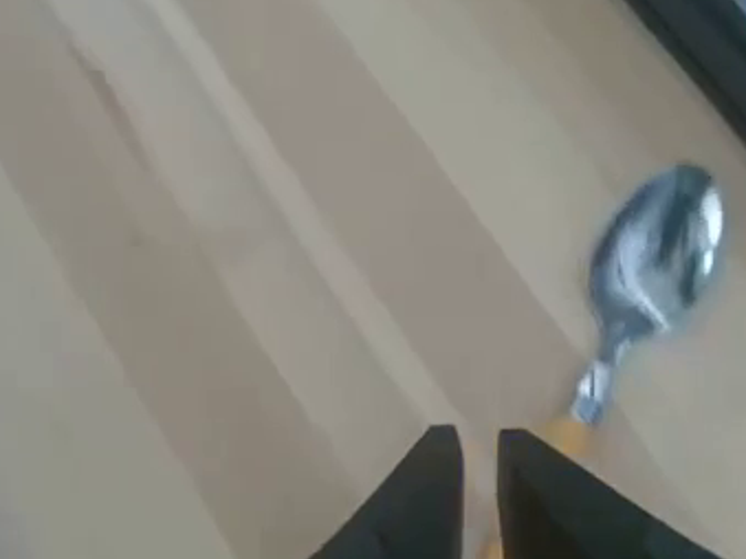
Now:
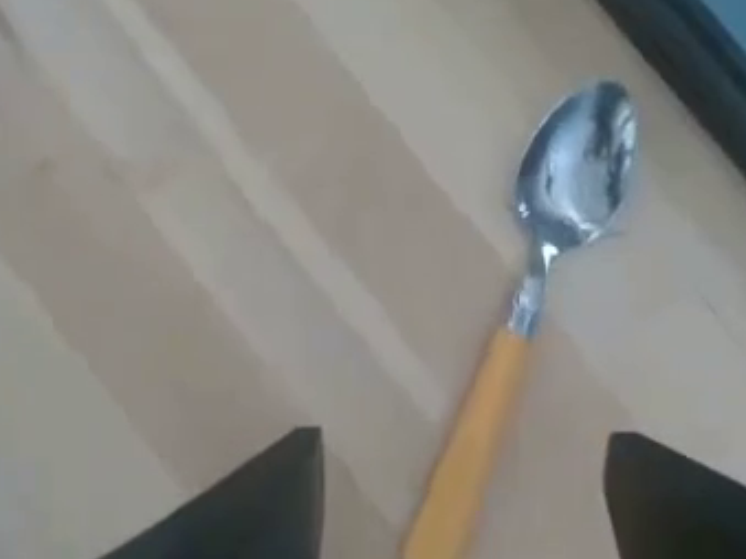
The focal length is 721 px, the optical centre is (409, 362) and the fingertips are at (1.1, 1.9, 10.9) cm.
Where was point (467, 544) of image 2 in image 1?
out of view
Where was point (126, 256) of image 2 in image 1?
[201, 325]
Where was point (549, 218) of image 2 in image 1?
[621, 306]
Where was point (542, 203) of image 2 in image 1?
[615, 291]
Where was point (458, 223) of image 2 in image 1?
[526, 304]
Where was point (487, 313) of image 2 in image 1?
[548, 397]
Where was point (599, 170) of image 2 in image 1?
[675, 265]
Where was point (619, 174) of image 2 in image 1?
[695, 274]
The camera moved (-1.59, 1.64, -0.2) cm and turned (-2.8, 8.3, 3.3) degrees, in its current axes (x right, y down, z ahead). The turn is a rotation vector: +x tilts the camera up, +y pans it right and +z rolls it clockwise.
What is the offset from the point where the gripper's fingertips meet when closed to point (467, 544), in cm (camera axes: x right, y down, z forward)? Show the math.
Same point in image 1: out of view, so can't triangulate
Depth: about 25.4 cm
Right of the camera = (x - centre x) * depth / focal length = (467 - 409) * 25.4 / 721 = 2.0 cm
Down from the camera = (y - centre y) * depth / focal length = (544 - 362) * 25.4 / 721 = 6.4 cm
Offset = (right, down, depth) - fingertips = (2.0, 6.4, 25.4) - (1.1, 1.9, 10.9) = (0.9, 4.5, 14.5) cm
Would the fingertips close on that exact spot? no
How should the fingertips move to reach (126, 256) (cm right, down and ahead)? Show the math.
Same point in image 1: (201, 325)
Lens distortion: small
With the camera's turn undone = (201, 325) rotated by (2.8, -8.3, -3.3) degrees = (78, 302)
Disparity in x = 78 - 126 = -48 px
Pixels from centre = 78 - 409 = -331 px
Depth = (focal length * move right - pixels from centre * move ahead) / disparity = (721 * (-1.59) - (-331) * (-0.2)) / (-48) = (-1146.39 - 66.2) / (-48) = -1212.59 / (-48) = 25.3 cm
Right of the camera = (x - centre x) * depth / focal length = (126 - 409) * 25.3 / 721 = -9.9 cm
Down from the camera = (y - centre y) * depth / focal length = (256 - 362) * 25.3 / 721 = -3.7 cm
Offset = (right, down, depth) - fingertips = (-9.9, -3.7, 25.3) - (1.1, 1.9, 10.9) = (-11.0, -5.6, 14.4) cm
Would the fingertips close on that exact spot? no
